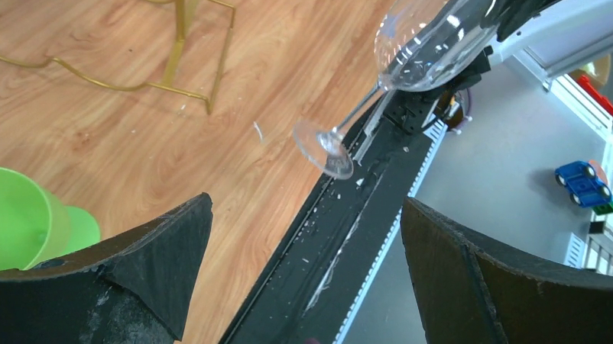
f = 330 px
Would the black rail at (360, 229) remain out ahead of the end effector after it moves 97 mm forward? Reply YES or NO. YES.
